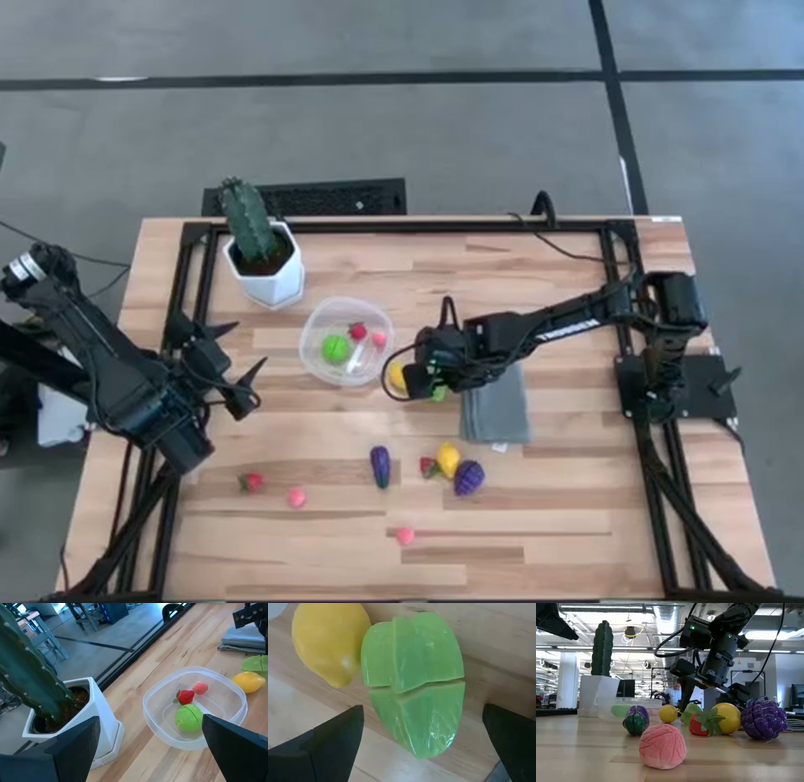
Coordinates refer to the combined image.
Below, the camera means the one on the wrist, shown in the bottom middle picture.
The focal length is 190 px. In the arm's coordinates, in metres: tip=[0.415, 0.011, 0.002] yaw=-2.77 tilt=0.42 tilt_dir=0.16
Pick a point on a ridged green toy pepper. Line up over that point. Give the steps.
Ridged green toy pepper: pixel (415, 680)
Spot straight below the gripper: (425, 710)
Error right in the picture ≈ 0.003 m
Error up in the picture ≈ 0.025 m
Picture right, in the arm's axes = (cos(yaw), sin(yaw)) = (cos(-2.77), sin(-2.77)) = (-0.932, -0.363)
Picture up, in the arm's axes = (-sin(yaw), cos(yaw)) = (0.363, -0.932)
Move = error right * picture right + error up * picture up = 0.003 * (-0.932, -0.363) + 0.025 * (0.363, -0.932) = (0.006, -0.024) m
New position = tip + move = (0.415, 0.011) + (0.006, -0.024) = (0.421, -0.013) m
Length of the move = sqrt(0.006^2 + (-0.024)^2) = 0.025 m
Lined up to begin with (within 0.02 m)? 0.025 >= 0.02, so no
